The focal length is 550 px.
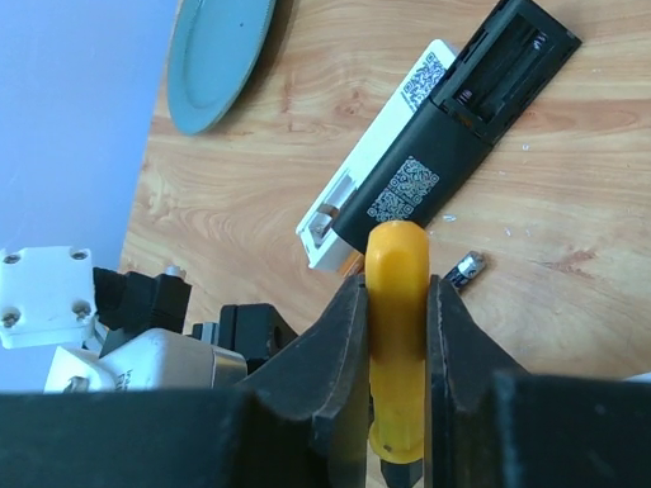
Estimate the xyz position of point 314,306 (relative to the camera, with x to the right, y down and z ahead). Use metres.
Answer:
(-0.006, 0.040, 0.359)

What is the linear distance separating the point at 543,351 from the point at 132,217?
574 millimetres

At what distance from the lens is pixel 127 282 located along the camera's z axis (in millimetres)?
134

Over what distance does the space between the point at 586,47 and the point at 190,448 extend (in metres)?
0.244

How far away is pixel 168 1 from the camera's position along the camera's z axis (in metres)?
0.719

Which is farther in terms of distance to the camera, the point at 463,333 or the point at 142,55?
the point at 142,55

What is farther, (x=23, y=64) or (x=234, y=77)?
(x=23, y=64)

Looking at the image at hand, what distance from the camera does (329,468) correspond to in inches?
2.56

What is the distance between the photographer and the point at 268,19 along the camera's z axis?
1.416 ft

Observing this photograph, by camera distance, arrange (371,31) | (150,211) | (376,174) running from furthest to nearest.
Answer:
(150,211) > (371,31) > (376,174)

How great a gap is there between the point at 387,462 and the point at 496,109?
6.54 inches

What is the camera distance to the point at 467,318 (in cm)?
10.8

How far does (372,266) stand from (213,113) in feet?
1.292

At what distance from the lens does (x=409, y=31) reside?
321 millimetres

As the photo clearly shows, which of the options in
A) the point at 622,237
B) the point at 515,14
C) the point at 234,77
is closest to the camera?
the point at 622,237

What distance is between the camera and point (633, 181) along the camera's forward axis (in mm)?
197

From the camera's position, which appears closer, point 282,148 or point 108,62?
point 282,148

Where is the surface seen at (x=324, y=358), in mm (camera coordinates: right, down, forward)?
(0, 19, 92)

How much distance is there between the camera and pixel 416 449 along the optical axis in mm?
151

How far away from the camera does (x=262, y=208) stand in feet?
1.431

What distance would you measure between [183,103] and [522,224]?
0.419m

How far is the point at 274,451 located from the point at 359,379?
0.049 m

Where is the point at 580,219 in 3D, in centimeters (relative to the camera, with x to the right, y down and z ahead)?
(10.6, -1.0, 21.4)
